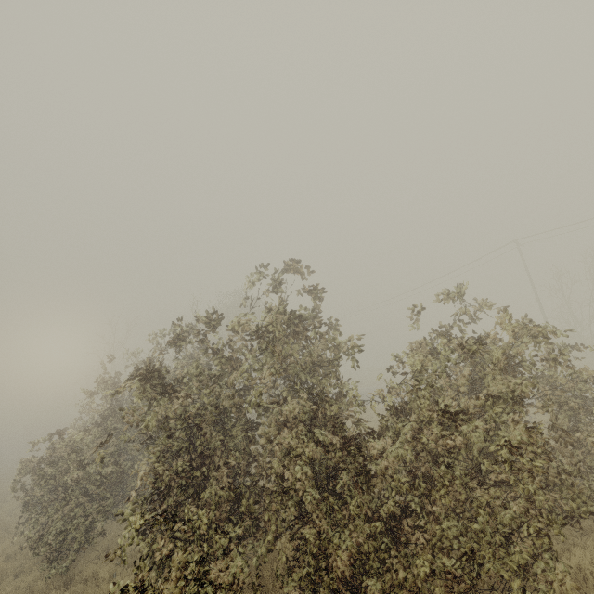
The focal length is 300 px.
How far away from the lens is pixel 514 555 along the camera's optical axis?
4367 millimetres

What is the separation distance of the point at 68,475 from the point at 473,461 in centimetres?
1193

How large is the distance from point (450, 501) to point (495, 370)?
2.41m

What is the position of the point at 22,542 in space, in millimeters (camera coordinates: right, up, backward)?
(-10973, -9822, -11883)

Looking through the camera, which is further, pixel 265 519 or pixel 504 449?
pixel 265 519

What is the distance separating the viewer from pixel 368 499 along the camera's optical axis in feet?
18.4

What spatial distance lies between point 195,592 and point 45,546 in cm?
946

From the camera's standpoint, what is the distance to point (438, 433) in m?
5.00

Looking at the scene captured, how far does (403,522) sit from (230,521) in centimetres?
374

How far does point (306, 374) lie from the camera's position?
23.5 feet

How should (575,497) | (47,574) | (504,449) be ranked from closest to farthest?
(504,449)
(575,497)
(47,574)

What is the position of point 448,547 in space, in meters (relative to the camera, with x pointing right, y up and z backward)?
(2.70, -4.44, -5.28)

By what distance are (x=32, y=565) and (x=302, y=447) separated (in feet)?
40.2

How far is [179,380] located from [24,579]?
9.13 metres

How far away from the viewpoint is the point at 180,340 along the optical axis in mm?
7641

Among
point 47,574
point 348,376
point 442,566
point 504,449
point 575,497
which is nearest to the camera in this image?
point 504,449

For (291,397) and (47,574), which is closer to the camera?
(291,397)

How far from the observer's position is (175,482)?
6.18 meters

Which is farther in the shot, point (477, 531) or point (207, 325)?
point (207, 325)

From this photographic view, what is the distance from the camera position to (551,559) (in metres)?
4.20

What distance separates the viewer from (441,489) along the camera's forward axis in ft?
16.3

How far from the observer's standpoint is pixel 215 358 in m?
7.44
